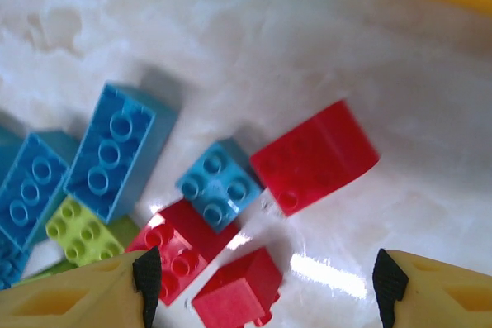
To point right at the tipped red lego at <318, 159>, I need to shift 22 millimetres to the right and 7 millimetres up.
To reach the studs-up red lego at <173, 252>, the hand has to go left.
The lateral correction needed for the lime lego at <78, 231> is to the left.
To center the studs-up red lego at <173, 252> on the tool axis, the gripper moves 39 millimetres to the left and 29 millimetres down.
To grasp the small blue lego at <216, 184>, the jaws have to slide left.
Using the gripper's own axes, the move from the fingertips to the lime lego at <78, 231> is 99 millimetres to the left, 45 millimetres down and 66 millimetres forward.
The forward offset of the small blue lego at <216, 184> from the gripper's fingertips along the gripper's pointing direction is 57 millimetres.
